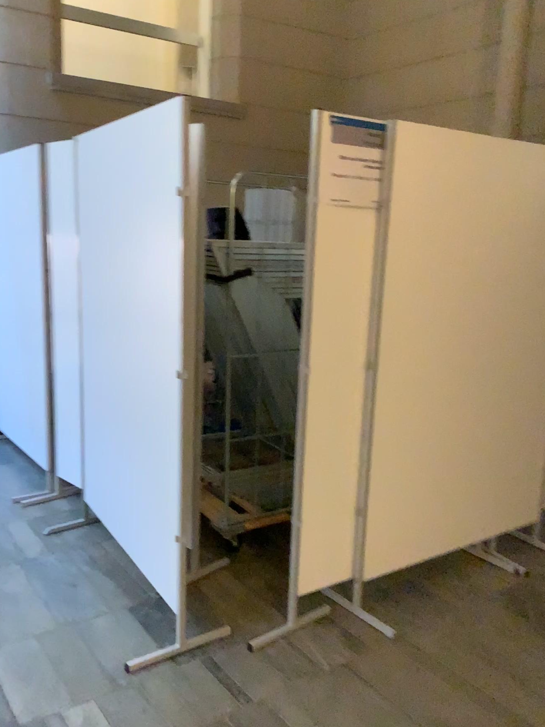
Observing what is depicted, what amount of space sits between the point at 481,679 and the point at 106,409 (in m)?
1.86

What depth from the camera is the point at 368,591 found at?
2898 millimetres

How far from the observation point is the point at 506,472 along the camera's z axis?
323 centimetres

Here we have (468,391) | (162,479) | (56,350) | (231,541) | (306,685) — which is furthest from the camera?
(56,350)

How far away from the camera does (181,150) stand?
2.48 metres

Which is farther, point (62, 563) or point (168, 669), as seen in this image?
point (62, 563)

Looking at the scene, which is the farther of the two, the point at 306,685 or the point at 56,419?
the point at 56,419

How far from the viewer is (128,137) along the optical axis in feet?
8.11

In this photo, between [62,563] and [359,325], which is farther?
[62,563]

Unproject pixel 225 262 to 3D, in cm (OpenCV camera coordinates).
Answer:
(-21, -44, 290)

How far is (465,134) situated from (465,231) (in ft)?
1.25

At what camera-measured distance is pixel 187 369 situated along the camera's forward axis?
8.55ft

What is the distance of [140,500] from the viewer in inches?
106

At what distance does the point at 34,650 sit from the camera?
2.40 m

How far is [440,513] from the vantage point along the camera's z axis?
118 inches

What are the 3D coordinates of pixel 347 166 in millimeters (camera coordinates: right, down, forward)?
(264, -699, 2357)

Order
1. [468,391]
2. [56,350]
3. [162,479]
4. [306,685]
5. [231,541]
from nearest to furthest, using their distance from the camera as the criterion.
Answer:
[306,685]
[162,479]
[468,391]
[231,541]
[56,350]

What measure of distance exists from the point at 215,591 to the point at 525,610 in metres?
1.30

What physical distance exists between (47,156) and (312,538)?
2375mm

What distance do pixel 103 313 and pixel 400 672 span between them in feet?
6.11

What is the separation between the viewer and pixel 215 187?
2.74 metres

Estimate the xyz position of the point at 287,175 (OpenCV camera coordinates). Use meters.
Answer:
(0.07, -0.85, 3.00)

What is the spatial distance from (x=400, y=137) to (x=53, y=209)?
189 cm
